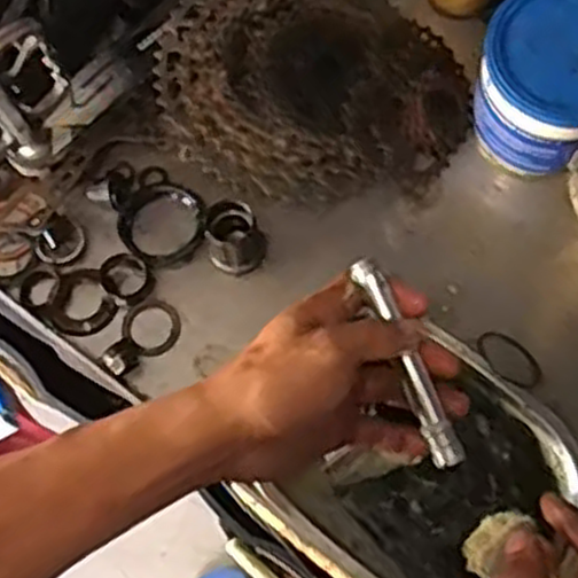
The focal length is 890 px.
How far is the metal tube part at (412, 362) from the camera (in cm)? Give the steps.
Endpoints: (360, 259), (454, 468)
True size ≈ 12.8 cm
Apparent size = √((454 − 360)² + (468 − 259)²) = 229 px
Depth = focal length × true size ÷ apparent size = 890 × 12.8 ÷ 229 = 49.7 cm
